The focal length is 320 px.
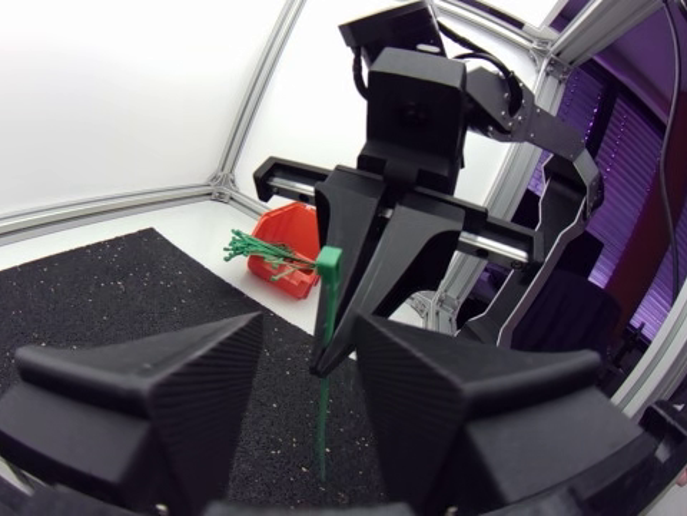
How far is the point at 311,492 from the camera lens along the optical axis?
276mm

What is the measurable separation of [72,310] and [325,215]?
378mm

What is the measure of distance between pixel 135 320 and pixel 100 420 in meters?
0.41

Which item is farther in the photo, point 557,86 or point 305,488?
point 557,86

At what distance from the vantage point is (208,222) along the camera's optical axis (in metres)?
0.74

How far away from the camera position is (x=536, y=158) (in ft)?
2.19

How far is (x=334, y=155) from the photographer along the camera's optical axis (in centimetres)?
83.4

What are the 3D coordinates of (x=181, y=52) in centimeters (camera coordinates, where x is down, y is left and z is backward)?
(-43.0, 33.2, -51.7)

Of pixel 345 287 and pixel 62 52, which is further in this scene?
pixel 62 52

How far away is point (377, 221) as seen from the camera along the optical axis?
0.495 ft

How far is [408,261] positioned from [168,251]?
0.53 meters

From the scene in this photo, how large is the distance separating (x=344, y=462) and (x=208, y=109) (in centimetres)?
79.7

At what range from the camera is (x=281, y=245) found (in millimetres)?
760

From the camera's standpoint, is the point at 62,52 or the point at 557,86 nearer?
the point at 62,52

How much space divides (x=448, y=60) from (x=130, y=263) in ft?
1.72

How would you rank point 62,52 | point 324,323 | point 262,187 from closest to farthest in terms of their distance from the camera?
point 324,323
point 262,187
point 62,52

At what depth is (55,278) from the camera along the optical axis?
32.2 cm

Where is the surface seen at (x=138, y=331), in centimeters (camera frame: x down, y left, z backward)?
(10.0, 25.8, -34.7)

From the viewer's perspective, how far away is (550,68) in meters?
0.58

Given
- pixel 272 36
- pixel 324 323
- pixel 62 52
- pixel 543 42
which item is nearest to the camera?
pixel 324 323

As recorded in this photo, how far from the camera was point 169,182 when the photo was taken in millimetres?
717

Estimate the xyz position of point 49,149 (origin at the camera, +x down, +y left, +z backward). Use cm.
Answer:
(-17.6, 49.4, -35.7)

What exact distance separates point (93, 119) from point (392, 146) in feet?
1.88
